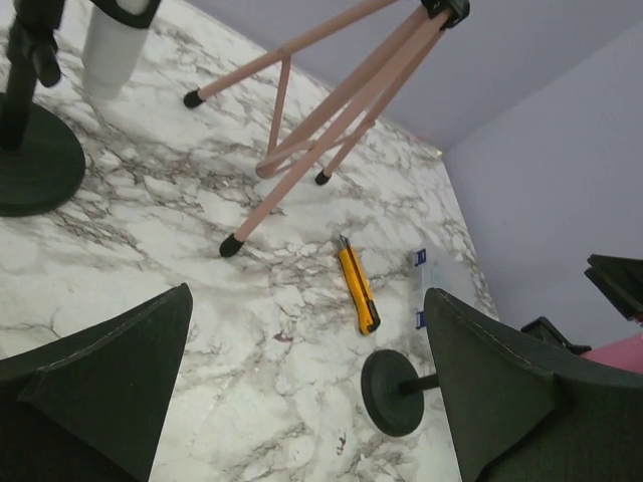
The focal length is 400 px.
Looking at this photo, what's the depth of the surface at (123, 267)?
Approx. 356 millimeters.
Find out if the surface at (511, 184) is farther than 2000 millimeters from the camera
No.
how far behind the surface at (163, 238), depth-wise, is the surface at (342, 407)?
Approx. 61 millimeters.
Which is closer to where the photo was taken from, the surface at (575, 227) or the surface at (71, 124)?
The surface at (71, 124).
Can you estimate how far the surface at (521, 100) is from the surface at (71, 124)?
Approx. 932 millimeters.
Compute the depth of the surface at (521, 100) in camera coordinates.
Approx. 931 millimeters.
